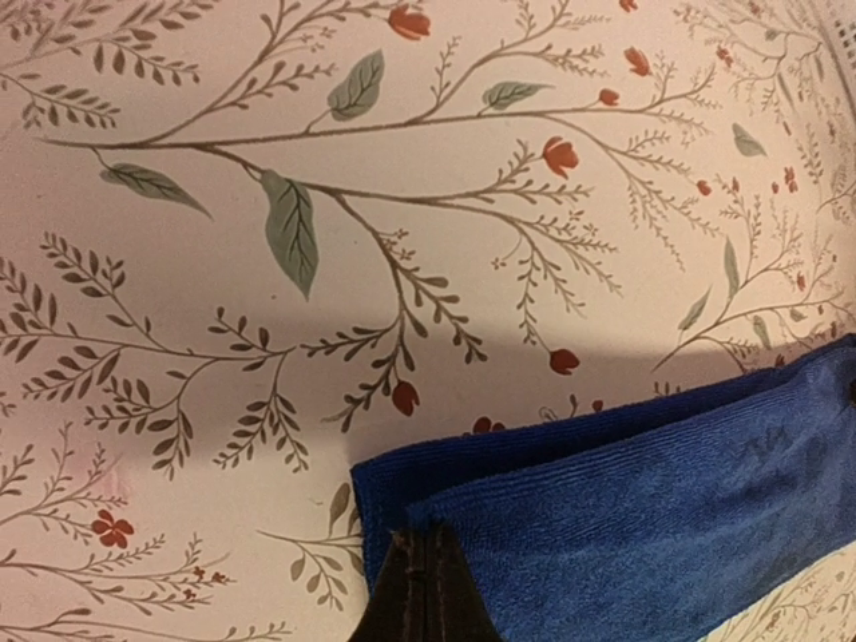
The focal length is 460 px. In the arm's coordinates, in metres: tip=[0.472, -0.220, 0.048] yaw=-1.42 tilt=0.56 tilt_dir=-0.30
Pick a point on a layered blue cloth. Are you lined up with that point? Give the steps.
Layered blue cloth: pixel (639, 522)
Going straight down, the gripper lands at: (393, 494)
Offset right in the image ≈ 0.091 m
Offset up in the image ≈ -0.023 m
Image right, in the arm's axes = (cos(yaw), sin(yaw)) = (cos(-1.42), sin(-1.42)) = (0.150, -0.989)
Image up, in the arm's axes = (-sin(yaw), cos(yaw)) = (0.989, 0.150)
Move = offset right · image right + offset up · image up = 0.091 · (0.150, -0.989) + (-0.023) · (0.989, 0.150) = (-0.009, -0.093) m
Target = tip + move = (0.472, -0.220) + (-0.009, -0.093) = (0.463, -0.313) m
Length of the move = √((-0.009)² + (-0.093)²) = 0.093 m
Lined up (within 0.02 m)? 0.093 ≥ 0.02, so no
